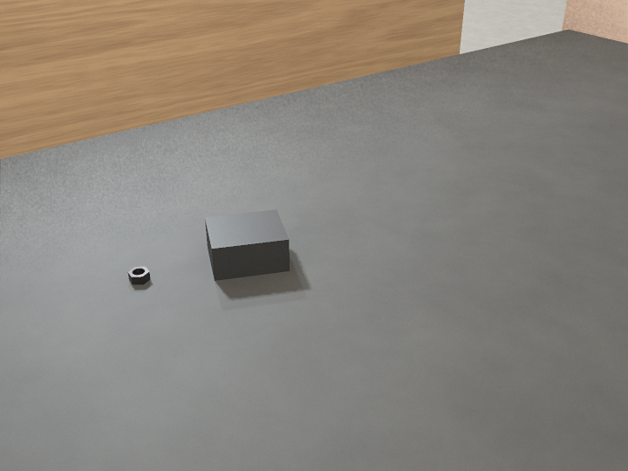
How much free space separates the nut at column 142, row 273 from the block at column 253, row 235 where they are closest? 4.3 centimetres
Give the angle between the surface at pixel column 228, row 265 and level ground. 90°
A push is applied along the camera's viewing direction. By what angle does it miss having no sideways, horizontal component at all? 60°
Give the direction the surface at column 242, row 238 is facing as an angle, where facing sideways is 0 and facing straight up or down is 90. 90°
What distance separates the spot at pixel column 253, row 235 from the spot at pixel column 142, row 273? 8.1 centimetres
